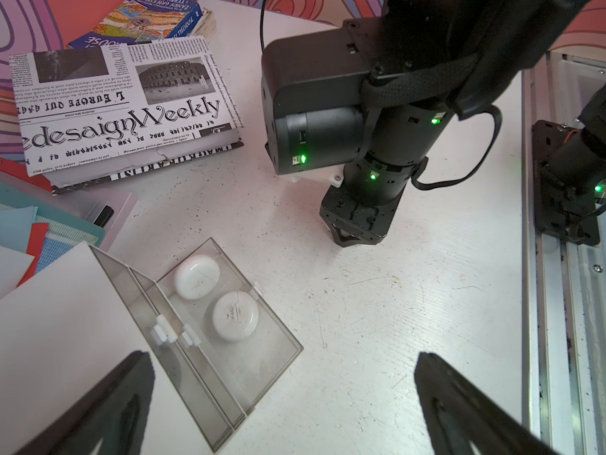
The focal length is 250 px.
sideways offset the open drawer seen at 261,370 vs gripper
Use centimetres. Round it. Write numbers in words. left by four centimetres
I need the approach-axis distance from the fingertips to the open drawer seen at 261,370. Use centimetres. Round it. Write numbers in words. eleven centimetres
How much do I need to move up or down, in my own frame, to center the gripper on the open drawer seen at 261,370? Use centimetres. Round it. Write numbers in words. down by seventeen centimetres
